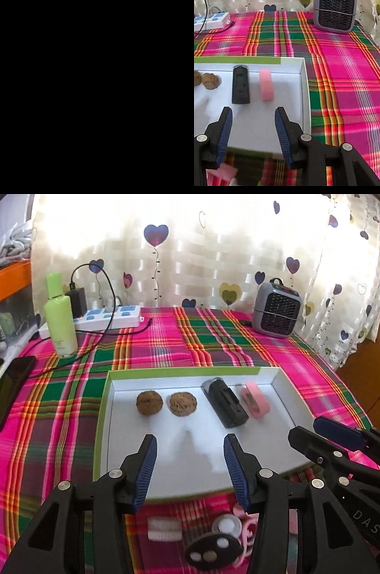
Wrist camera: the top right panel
Prompt: Please determine whether the point at (285, 62) is closer to the camera than the pink scrap at (222, 173).
A: No B: Yes
Response: A

Prompt: How far is the point at (234, 34) away from the pink scrap at (222, 173)?
A: 8.1cm B: 32.3cm C: 16.1cm
Response: B

Prompt: Is the point at (313, 82) or the point at (236, 33) the nearer one?
A: the point at (236, 33) B: the point at (313, 82)
Response: B

Prompt: How far is the point at (264, 31) from me, looking through this camera?
A: 13.4cm B: 34.3cm C: 21.4cm
Response: B

Prompt: Distance of the point at (331, 89) from the lens?
A: 22.9cm B: 14.1cm
Response: A

Prompt: From this vantage point, how far off is the point at (234, 34)?
A: 65.4cm B: 16.3cm C: 32.7cm D: 130.7cm
Response: C

Prompt: Is the point at (216, 151) less than 9.7cm out from the lens?
A: Yes B: No
Response: A

Prompt: I'd like to know the distance between the point at (331, 89) and the point at (313, 82).
A: 1.0cm B: 1.5cm C: 2.2cm D: 3.3cm
Response: D

